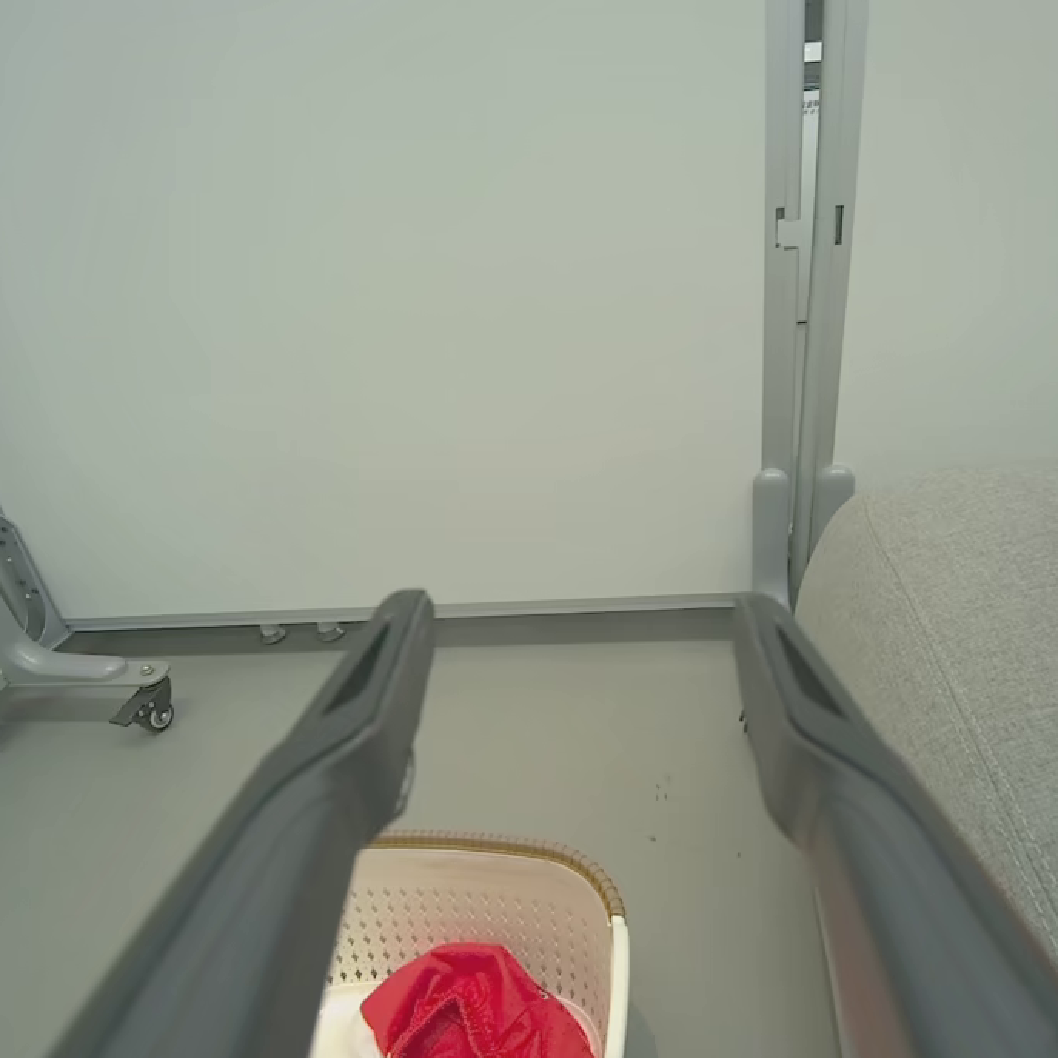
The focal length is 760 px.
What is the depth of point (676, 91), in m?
0.674
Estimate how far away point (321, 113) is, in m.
0.711
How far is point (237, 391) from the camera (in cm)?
85.2
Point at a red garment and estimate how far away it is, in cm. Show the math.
Position in the image: (484, 1041)
Edges: (370, 1026), (578, 1026)
Span in the image = 578 − 370 = 208 px
Actual span ≈ 14.8 cm
Distance from the camera = focal length × actual span ÷ span in the image = 760 × 14.8 ÷ 208 = 54.1 cm
